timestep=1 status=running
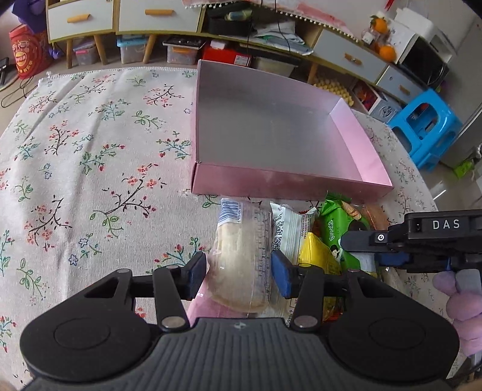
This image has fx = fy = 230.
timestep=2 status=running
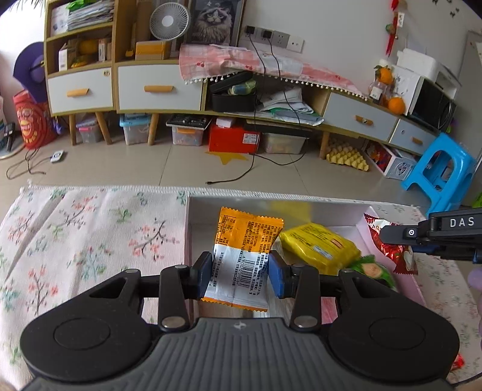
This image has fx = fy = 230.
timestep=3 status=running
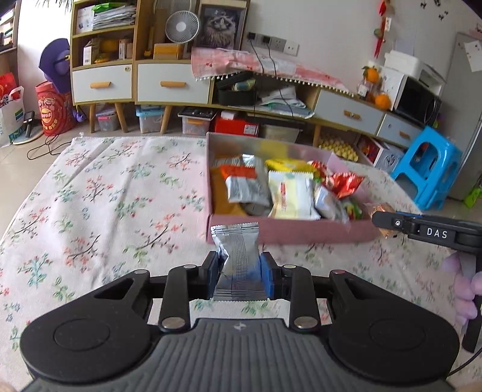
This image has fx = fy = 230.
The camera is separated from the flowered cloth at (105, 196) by 11 inches.
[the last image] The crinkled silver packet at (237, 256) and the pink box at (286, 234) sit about 5 inches from each other.
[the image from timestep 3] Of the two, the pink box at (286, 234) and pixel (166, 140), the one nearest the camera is the pink box at (286, 234).
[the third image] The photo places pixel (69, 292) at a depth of 7 inches.
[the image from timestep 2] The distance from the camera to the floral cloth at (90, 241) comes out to 8 inches.
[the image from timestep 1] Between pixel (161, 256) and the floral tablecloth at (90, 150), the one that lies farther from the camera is the floral tablecloth at (90, 150).
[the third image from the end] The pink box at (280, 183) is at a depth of 8 inches.
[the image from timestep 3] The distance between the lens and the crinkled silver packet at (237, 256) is 6 inches.
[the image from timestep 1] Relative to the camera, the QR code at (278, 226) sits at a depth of 7 inches.
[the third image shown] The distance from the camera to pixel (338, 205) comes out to 10 inches.
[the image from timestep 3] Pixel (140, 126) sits 45 inches from the camera.
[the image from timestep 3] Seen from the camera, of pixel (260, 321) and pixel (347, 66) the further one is pixel (347, 66).
